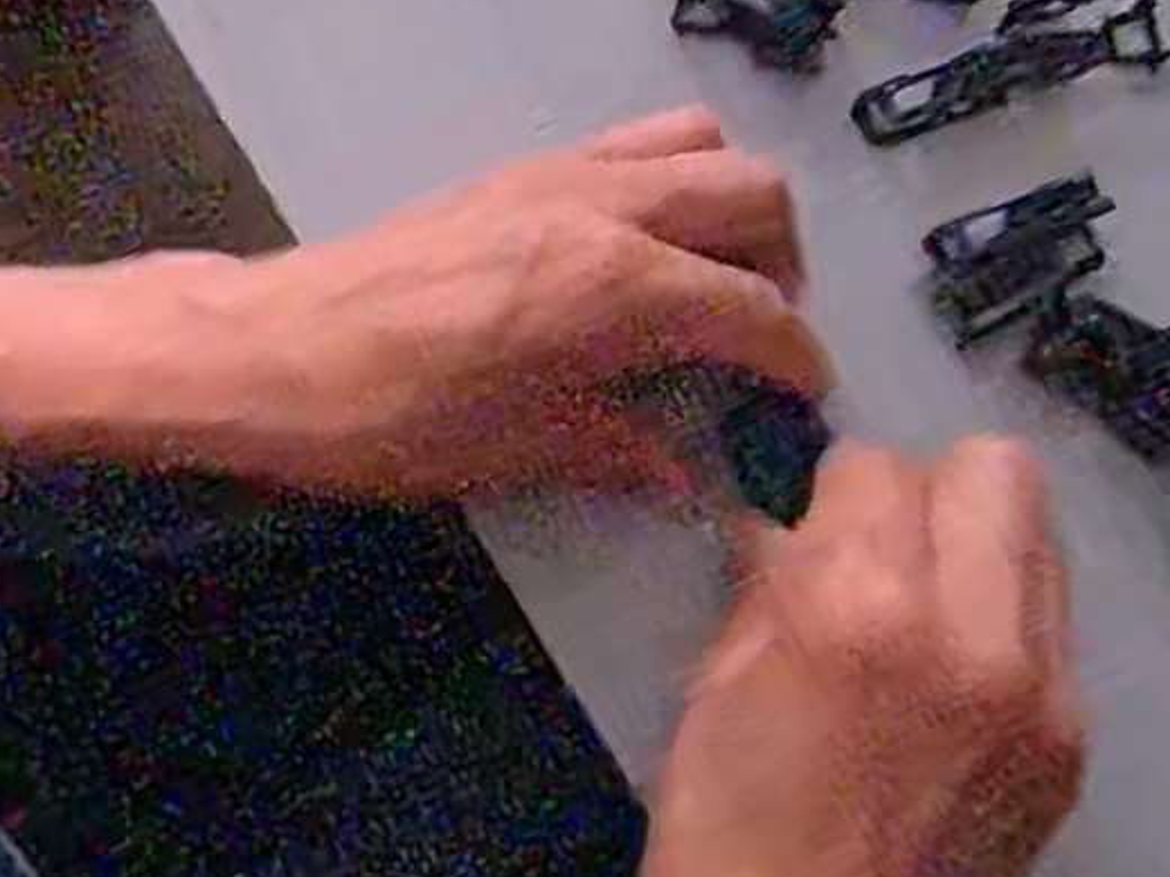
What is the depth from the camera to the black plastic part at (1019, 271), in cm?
32.6
